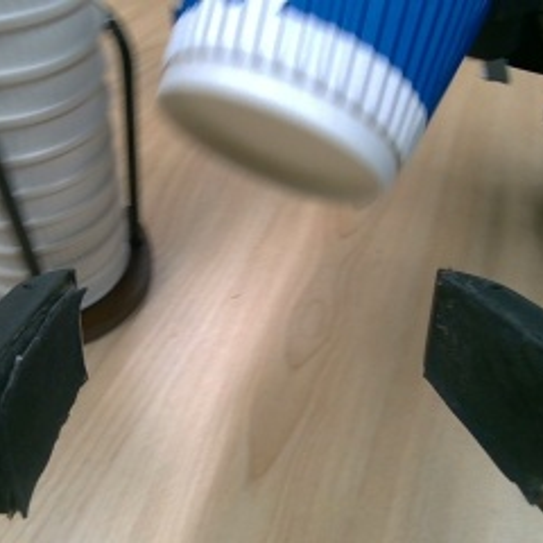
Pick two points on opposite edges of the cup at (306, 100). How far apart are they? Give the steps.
Real span ~ 5.5 cm
Edge pixels: (159, 100), (440, 100)
Span in the image = 440 - 159 = 281 px
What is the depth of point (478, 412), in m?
0.083
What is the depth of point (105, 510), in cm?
19.1
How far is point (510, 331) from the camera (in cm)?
7.6
